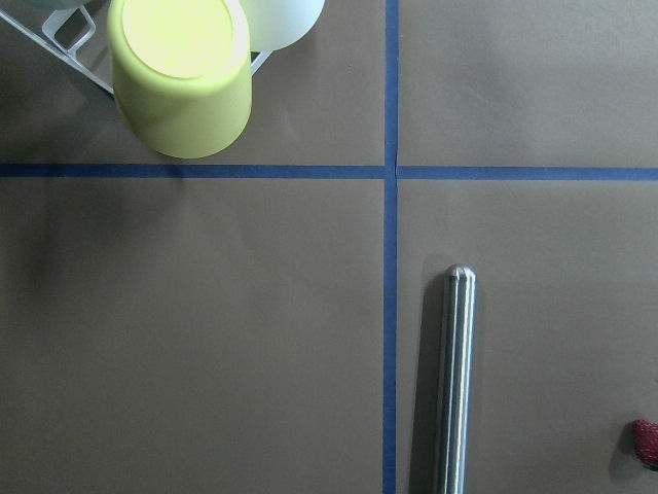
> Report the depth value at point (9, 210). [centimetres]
34.6 centimetres
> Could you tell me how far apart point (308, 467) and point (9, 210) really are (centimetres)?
29.0 centimetres
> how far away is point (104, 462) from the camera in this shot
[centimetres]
35.3 centimetres
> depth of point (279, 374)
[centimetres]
35.5 centimetres
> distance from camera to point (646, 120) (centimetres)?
35.9 centimetres
